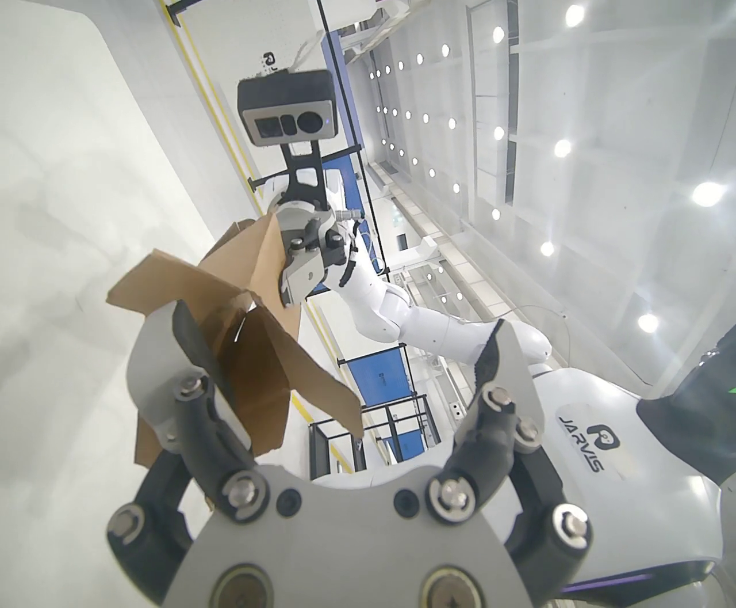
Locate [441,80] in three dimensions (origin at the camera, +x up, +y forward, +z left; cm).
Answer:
(429.6, 497.1, -169.9)

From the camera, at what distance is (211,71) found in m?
2.268

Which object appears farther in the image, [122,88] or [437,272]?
[437,272]

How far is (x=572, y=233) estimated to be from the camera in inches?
146.51

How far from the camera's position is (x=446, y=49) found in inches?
177.16

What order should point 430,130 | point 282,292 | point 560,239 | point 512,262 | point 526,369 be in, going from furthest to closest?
point 430,130, point 512,262, point 560,239, point 282,292, point 526,369

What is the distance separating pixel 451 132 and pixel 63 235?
6.431 meters

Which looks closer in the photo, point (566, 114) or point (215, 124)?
point (215, 124)

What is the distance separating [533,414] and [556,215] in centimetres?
495.6

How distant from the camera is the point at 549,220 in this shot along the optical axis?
400.1cm

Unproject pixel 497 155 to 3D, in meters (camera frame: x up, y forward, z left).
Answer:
(2.564, 4.490, -2.448)

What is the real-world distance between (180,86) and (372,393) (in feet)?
14.755

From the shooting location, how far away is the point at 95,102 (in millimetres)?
337

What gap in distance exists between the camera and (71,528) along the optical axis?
196 mm

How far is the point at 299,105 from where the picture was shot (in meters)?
0.177

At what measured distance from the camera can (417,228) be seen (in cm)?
652.4

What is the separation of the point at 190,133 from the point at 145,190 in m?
1.986

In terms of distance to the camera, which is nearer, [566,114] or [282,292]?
[282,292]

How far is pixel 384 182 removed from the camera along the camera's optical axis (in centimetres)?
652.5

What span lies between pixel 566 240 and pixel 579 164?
1006 millimetres

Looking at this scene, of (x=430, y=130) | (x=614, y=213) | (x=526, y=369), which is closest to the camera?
(x=526, y=369)

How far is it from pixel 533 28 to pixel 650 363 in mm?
4519

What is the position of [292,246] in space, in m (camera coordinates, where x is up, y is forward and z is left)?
(0.043, 0.191, 0.041)
